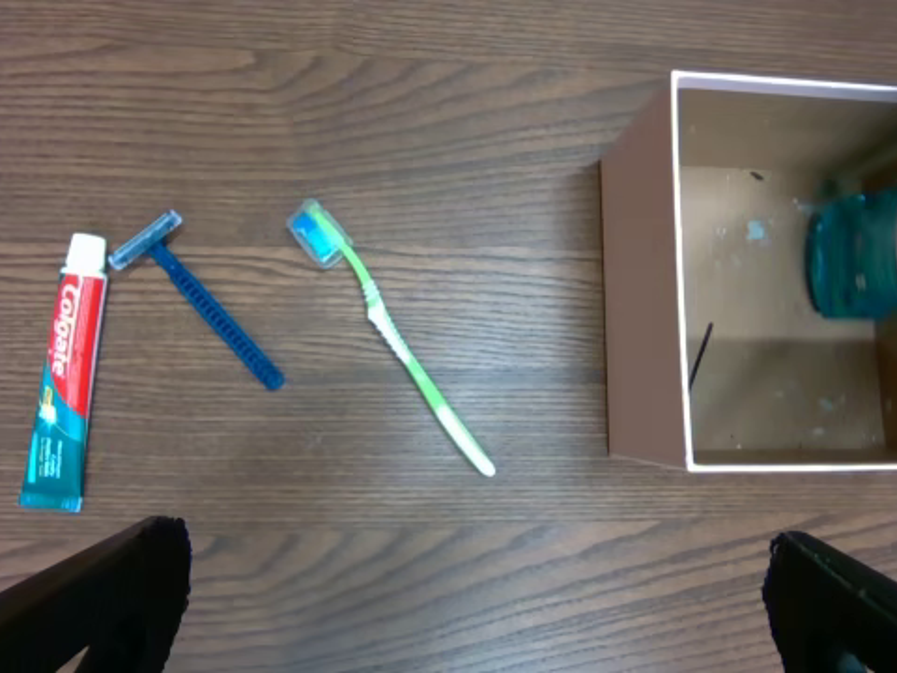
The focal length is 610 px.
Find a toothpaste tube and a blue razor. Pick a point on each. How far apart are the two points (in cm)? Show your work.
Toothpaste tube: pixel (51, 488), depth: about 31.1 cm
Blue razor: pixel (146, 243), depth: about 32.8 cm
Difference across the image: about 13.6 cm
Depth difference = 32.8 - 31.1 = 1.7 cm
Straight-line distance = sqrt(difference across the image^2 + depth difference^2) = sqrt(13.6^2 + 1.7^2) = 13.7 cm
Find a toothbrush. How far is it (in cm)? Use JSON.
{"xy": [320, 236], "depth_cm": 34.5}
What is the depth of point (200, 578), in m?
0.324
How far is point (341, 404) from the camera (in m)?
0.345
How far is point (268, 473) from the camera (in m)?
0.335
